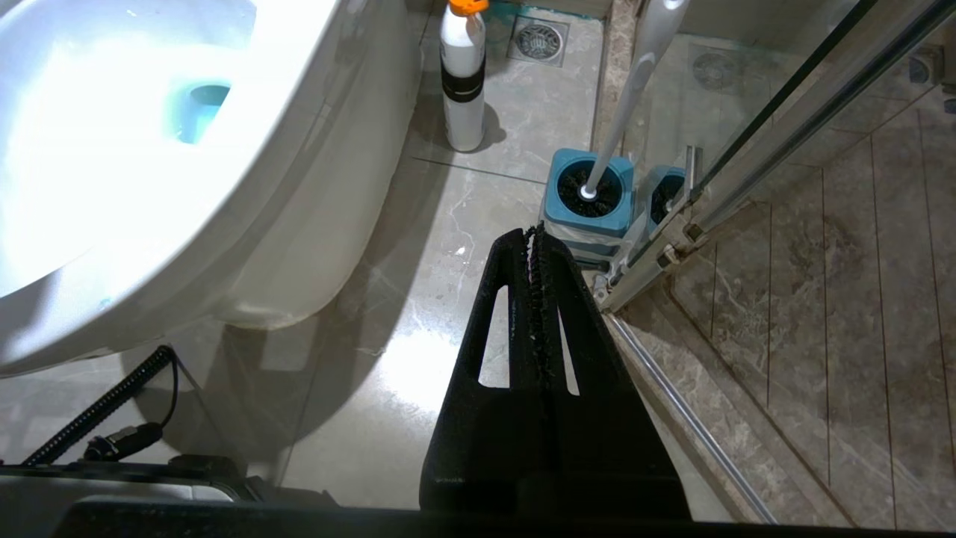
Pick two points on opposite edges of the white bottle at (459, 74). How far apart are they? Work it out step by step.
Actual size ≈ 5.6 cm
Edges: (441, 74), (484, 76)
Size in pixels = √((484 − 441)² + (76 − 74)²) = 43 px
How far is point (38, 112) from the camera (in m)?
0.457
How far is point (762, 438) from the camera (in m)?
0.618
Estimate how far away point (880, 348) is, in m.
0.679
